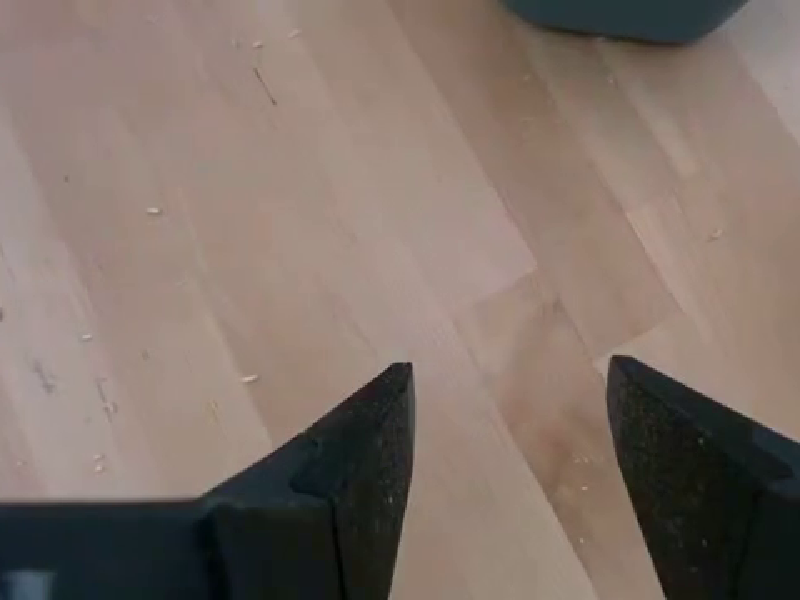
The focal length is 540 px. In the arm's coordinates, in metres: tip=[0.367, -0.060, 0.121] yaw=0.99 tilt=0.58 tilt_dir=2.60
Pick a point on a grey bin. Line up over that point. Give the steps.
Grey bin: at (652, 25)
Where the gripper would land: (493, 406)
Error right in the image ≈ 0.076 m
Error up in the image ≈ 0.173 m
Image right, in the arm's axes = (cos(yaw), sin(yaw)) = (cos(0.99), sin(0.99)) = (0.549, 0.836)
Image up, in the arm's axes = (-sin(yaw), cos(yaw)) = (-0.836, 0.549)
Move = error right * image right + error up * image up = 0.076 * (0.549, 0.836) + 0.173 * (-0.836, 0.549) = (-0.103, 0.159) m
Target = tip + move = (0.367, -0.060) + (-0.103, 0.159) = (0.264, 0.099) m
Distance to move = sqrt((-0.103)^2 + 0.159^2) = 0.189 m
Lined up to begin with (within 0.02 m)? 0.189 >= 0.02, so no
